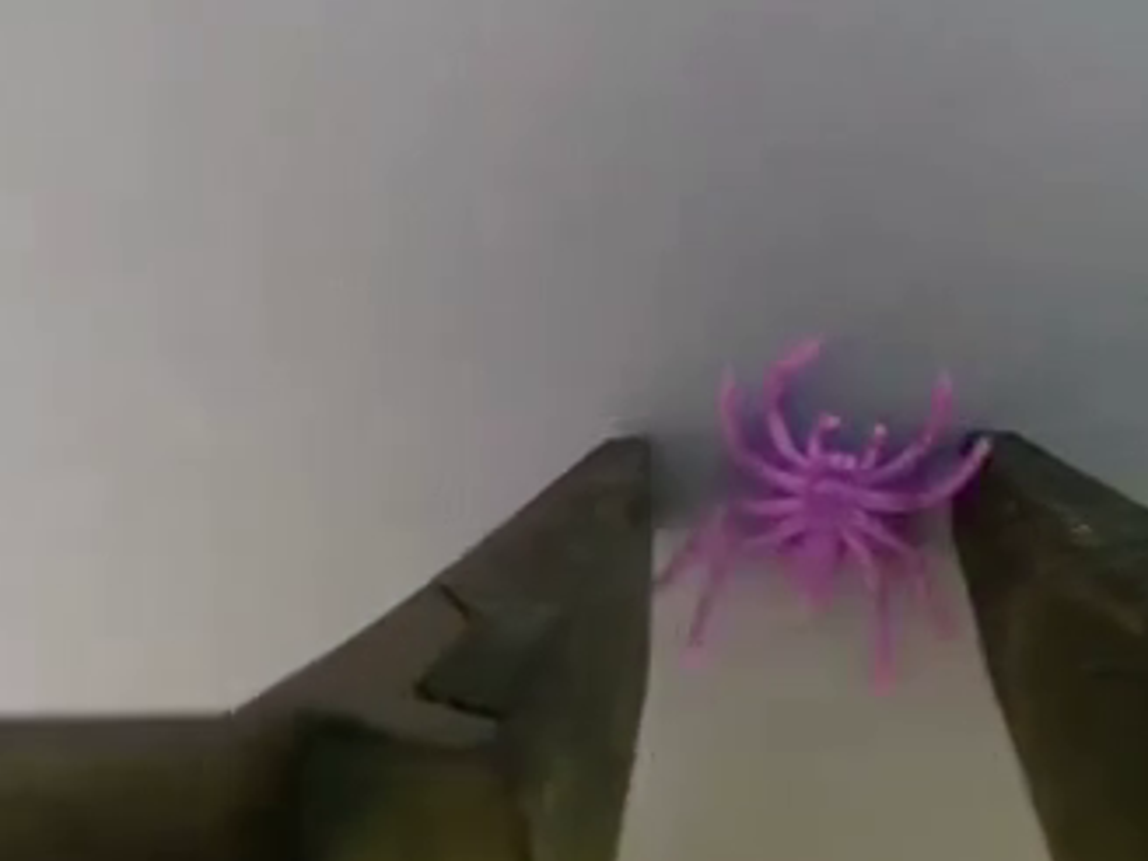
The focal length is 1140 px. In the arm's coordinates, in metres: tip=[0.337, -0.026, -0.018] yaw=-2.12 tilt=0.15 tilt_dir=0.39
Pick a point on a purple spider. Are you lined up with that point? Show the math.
Purple spider: pixel (827, 509)
Spot straight below the gripper: (813, 507)
Offset right in the picture ≈ 0.001 m
Offset up in the picture ≈ 0.005 m
Picture right, in the arm's axes = (cos(yaw), sin(yaw)) = (cos(-2.12), sin(-2.12)) = (-0.522, -0.853)
Picture up, in the arm's axes = (-sin(yaw), cos(yaw)) = (0.853, -0.522)
Move = offset right · picture right + offset up · picture up = 0.001 · (-0.522, -0.853) + 0.005 · (0.853, -0.522) = (0.004, -0.003) m
Target = tip + move = (0.337, -0.026) + (0.004, -0.003) = (0.341, -0.029) m
Distance to move = √(0.004² + (-0.003)²) = 0.005 m
Lined up (within 0.02 m)? 0.005 < 0.02, so yes
